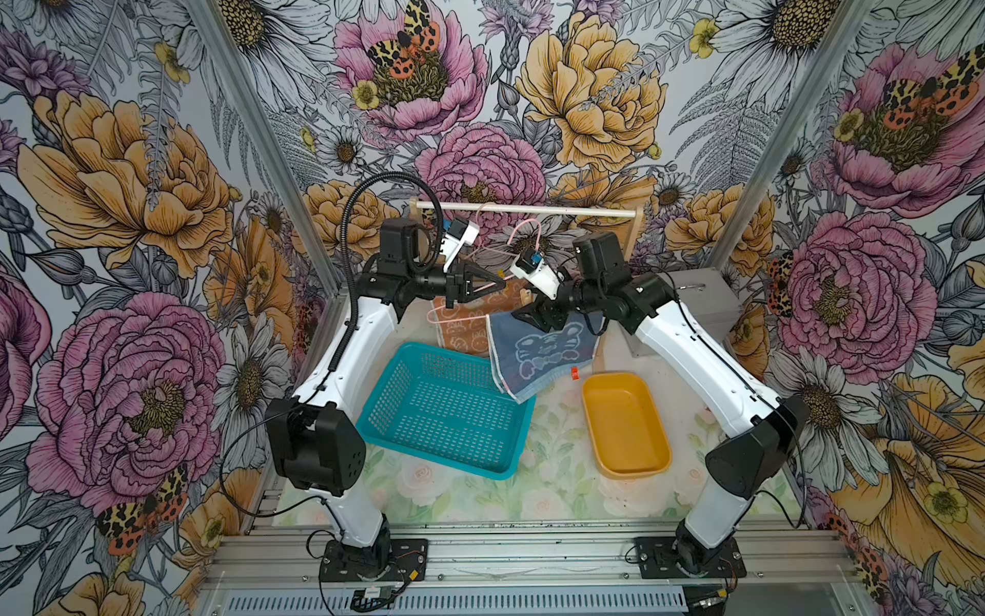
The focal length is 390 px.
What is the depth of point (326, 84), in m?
0.837
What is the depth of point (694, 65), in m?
0.810
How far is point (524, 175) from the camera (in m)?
0.996
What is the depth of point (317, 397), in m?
0.469
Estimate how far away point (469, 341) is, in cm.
102.6
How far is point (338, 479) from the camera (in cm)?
47.5
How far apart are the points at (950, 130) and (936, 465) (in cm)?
51.3
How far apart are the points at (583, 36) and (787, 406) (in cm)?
75.9
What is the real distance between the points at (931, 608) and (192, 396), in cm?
128.6
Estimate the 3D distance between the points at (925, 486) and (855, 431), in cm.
13.0
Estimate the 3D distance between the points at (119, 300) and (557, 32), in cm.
88.3
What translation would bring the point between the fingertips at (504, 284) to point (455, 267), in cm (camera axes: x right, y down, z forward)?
-8.1, -2.6, -3.5
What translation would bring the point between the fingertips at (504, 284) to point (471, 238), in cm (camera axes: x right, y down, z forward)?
-5.3, -7.2, -4.9
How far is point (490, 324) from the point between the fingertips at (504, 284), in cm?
10.8
